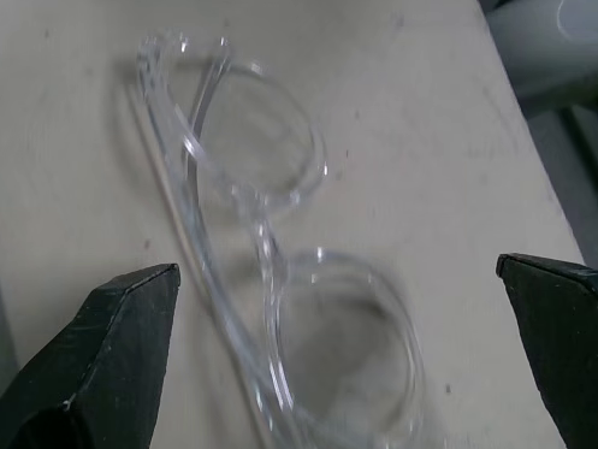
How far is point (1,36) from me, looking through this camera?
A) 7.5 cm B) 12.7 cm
B
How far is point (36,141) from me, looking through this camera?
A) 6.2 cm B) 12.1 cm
B
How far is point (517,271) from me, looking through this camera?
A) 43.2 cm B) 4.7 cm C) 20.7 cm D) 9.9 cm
D
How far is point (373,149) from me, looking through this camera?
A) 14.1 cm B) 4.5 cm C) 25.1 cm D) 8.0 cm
A
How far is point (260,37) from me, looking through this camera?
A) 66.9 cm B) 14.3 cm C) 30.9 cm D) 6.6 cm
B
